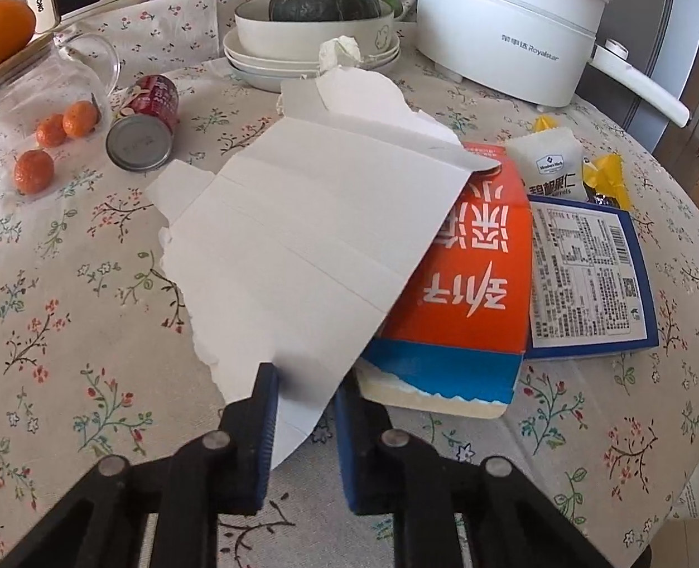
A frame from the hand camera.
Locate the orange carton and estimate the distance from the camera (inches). (469, 272), 4.8 in
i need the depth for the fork Not in this picture.
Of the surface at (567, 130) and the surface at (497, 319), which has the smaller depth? The surface at (497, 319).
